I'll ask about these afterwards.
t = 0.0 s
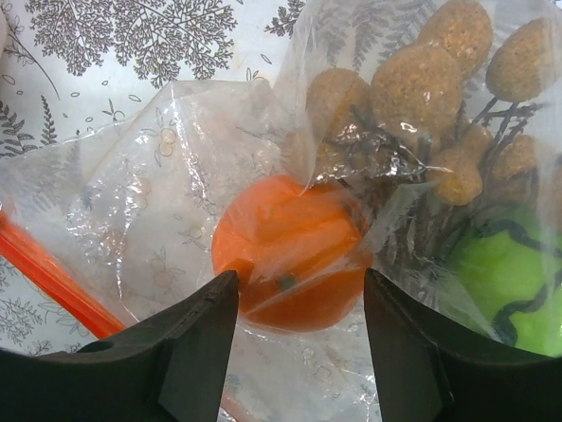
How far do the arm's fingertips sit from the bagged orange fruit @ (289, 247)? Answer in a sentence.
The gap between the jaw tips and the bagged orange fruit @ (289, 247) is about 0.014 m.
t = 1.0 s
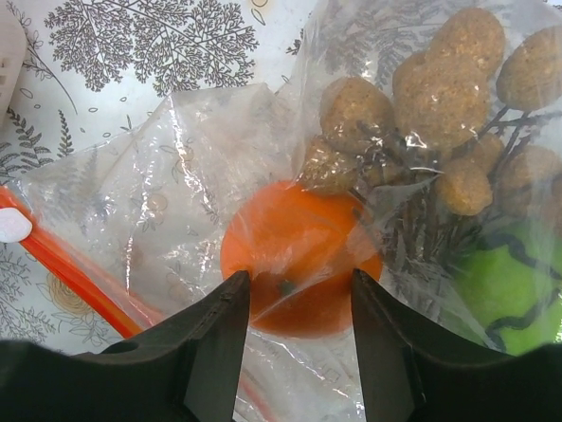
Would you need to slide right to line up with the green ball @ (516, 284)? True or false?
true
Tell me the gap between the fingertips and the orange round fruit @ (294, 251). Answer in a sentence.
The distance separating the orange round fruit @ (294, 251) from the fingertips is 0.012 m.
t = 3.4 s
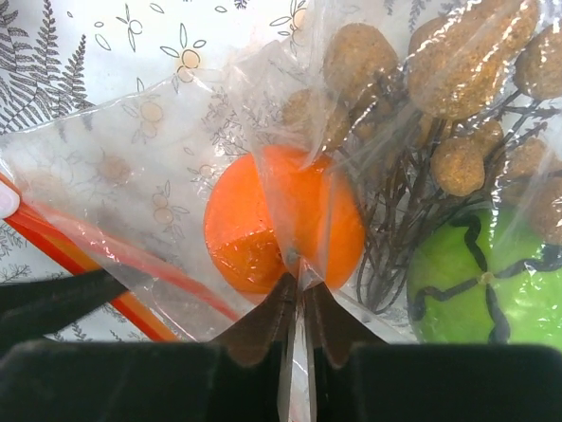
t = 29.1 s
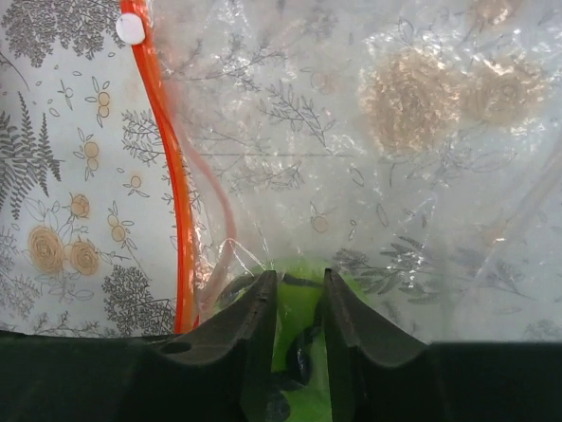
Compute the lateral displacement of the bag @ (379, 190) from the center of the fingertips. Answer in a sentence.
The sideways correction needed to align the end effector with the bag @ (379, 190) is 0.041 m to the right.
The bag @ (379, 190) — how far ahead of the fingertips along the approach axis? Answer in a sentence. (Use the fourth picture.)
The axial distance from the jaws to the bag @ (379, 190) is 0.061 m.
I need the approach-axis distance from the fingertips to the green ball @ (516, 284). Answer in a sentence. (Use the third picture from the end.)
The approach-axis offset between the TCP and the green ball @ (516, 284) is 0.015 m.
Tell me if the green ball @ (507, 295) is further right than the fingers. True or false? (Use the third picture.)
true
